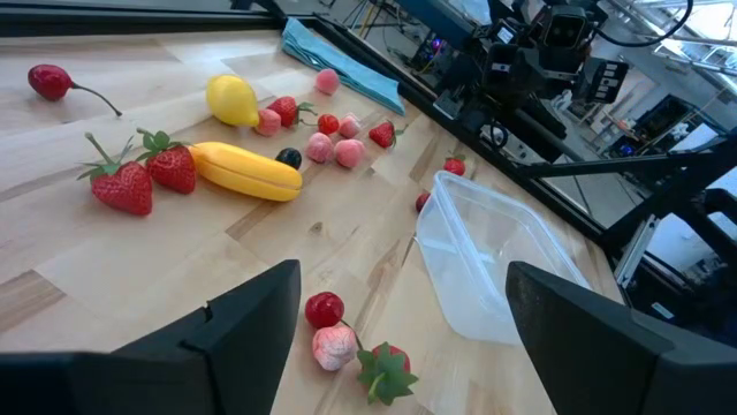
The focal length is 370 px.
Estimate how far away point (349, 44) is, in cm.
105.7
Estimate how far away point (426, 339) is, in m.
0.357
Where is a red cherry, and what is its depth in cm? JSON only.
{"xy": [324, 307], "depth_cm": 28.5}
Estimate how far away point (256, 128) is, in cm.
45.7
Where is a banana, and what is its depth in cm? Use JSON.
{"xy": [234, 167], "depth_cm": 32.9}
